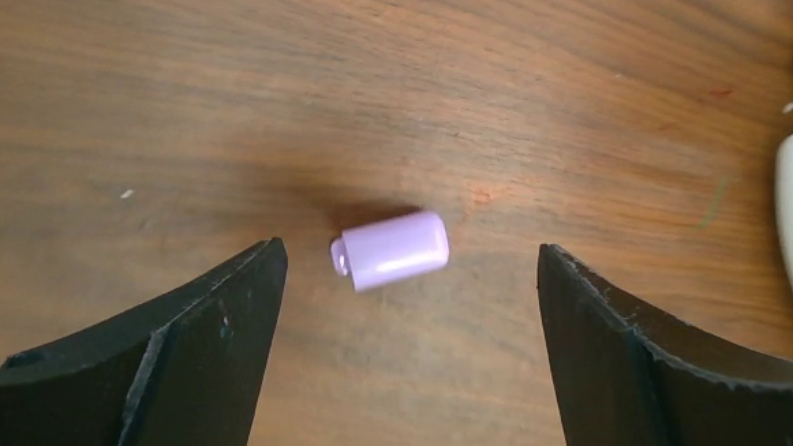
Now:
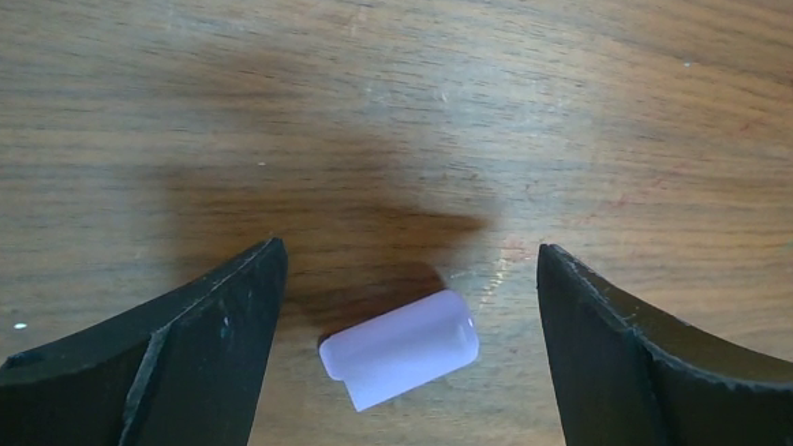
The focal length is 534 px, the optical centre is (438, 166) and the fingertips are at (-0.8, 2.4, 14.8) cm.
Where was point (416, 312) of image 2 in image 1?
[405, 224]
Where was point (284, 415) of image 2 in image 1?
[299, 297]
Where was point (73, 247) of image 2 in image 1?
[171, 143]
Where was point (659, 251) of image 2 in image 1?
[594, 214]
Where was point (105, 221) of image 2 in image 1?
[197, 127]
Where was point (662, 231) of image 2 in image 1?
[596, 198]
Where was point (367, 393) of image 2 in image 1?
[365, 277]
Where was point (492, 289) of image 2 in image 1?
[462, 222]
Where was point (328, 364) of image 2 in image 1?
[336, 259]
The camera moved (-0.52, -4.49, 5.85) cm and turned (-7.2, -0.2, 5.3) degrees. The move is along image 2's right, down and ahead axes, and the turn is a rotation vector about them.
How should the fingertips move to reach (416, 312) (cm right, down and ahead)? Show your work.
Same point in image 1: (405, 224)
Lens distortion: small
With the camera's turn undone = (405, 224) rotated by (7.2, 0.2, -5.3) degrees = (409, 159)
Shift in y = 159 - 312 = -153 px
Pixels from centre = 159 - 166 = -7 px
Depth = (focal length · move down - pixels from centre · move ahead) / shift = (534 · (-4.49) - (-7) · 5.85) / (-153) = (-2397.66 - (-40.95)) / (-153) = -2356.71 / (-153) = 15.4 cm
Right of the camera = (x - centre x) · depth / focal length = (416 - 438) · 15.4 / 534 = -0.6 cm
Down from the camera = (y - centre y) · depth / focal length = (312 - 166) · 15.4 / 534 = 4.2 cm
Offset = (right, down, depth) - fingertips = (-0.6, 4.2, 15.4) - (-0.8, 2.4, 14.8) = (0.2, 1.8, 0.6) cm
Between the fingers? maybe
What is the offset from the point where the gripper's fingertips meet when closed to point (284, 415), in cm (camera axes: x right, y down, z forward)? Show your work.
Same point in image 1: (299, 297)
Lens distortion: small
With the camera's turn undone = (299, 297) rotated by (7.2, 0.2, -5.3) degrees = (314, 239)
Shift in y = 239 - 415 = -176 px
Pixels from centre = 239 - 166 = 73 px
Depth = (focal length · move down - pixels from centre · move ahead) / shift = (534 · (-4.49) - 73 · 5.85) / (-176) = (-2397.66 - 427.05) / (-176) = -2824.71 / (-176) = 16.0 cm
Right of the camera = (x - centre x) · depth / focal length = (284 - 438) · 16.0 / 534 = -4.6 cm
Down from the camera = (y - centre y) · depth / focal length = (415 - 166) · 16.0 / 534 = 7.5 cm
Offset = (right, down, depth) - fingertips = (-4.6, 7.5, 16.0) - (-0.8, 2.4, 14.8) = (-3.8, 5.1, 1.2) cm
Between the fingers? no
